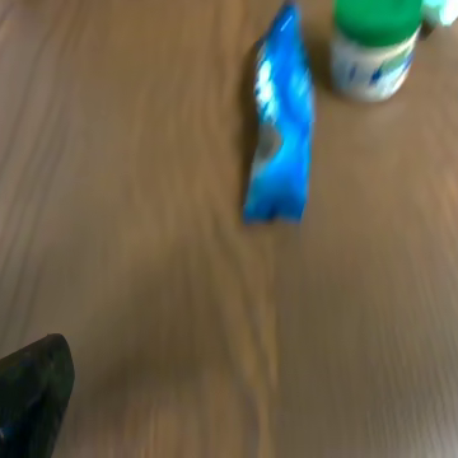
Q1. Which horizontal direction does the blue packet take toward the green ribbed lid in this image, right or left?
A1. right

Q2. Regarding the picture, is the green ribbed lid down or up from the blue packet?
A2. up

